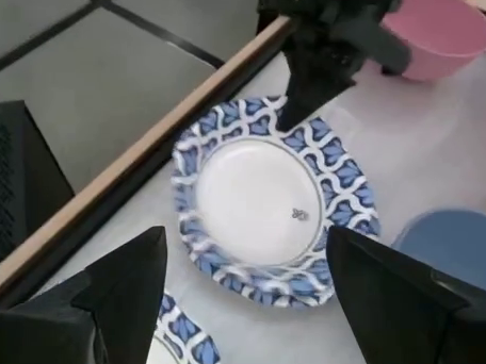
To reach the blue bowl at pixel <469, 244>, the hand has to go right.
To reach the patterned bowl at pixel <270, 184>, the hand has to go right.
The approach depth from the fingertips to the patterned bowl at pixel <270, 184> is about 230mm.
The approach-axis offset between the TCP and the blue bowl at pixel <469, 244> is 184mm.
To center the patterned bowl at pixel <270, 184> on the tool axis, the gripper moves 45mm to the right and 66mm down.
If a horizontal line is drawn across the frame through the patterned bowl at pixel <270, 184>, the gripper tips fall below it.
